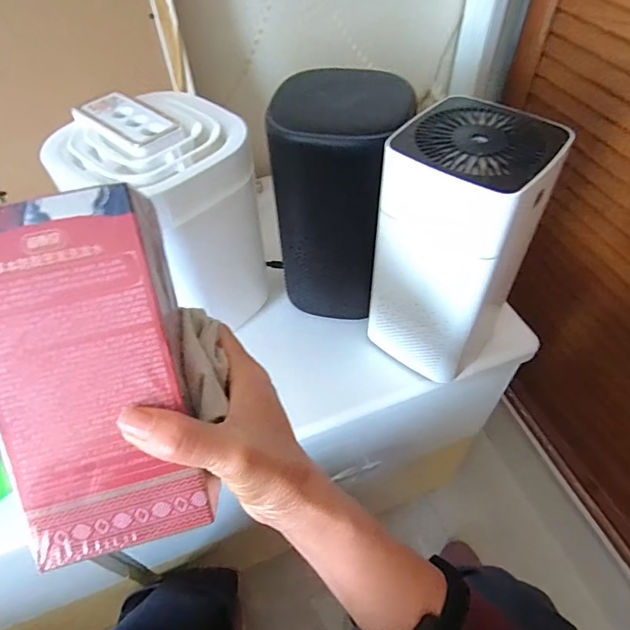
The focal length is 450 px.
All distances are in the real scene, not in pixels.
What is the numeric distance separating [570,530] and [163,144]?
33.07 inches

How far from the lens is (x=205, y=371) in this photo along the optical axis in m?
0.24

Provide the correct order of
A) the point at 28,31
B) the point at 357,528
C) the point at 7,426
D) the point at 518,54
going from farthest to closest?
the point at 518,54 > the point at 28,31 > the point at 357,528 > the point at 7,426

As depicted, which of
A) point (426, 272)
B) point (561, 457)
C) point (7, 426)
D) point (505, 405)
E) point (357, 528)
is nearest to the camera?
point (7, 426)

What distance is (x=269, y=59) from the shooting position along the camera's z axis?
564 mm

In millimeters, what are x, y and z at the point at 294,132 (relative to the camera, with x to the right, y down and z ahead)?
(-16, -138, 341)

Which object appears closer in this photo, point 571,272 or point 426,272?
point 426,272

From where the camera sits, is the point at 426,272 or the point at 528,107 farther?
the point at 528,107

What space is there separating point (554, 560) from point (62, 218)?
905mm

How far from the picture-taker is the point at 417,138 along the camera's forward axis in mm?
303

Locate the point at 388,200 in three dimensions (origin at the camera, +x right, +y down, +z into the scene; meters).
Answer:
(0.054, -0.084, 0.332)

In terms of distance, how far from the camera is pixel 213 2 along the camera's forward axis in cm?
49.1

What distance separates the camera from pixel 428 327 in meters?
0.38

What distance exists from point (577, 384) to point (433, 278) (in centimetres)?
44.9

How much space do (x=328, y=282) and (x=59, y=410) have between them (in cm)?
27.2

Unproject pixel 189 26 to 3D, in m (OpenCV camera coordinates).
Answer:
(-0.136, -0.312, 0.489)

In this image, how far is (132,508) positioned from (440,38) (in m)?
0.69

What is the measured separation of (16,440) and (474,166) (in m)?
0.29

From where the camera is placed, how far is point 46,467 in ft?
0.70

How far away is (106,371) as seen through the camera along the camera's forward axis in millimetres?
216

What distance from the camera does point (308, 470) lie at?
24.6 centimetres

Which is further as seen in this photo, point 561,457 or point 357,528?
point 561,457

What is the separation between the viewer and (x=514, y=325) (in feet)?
1.47
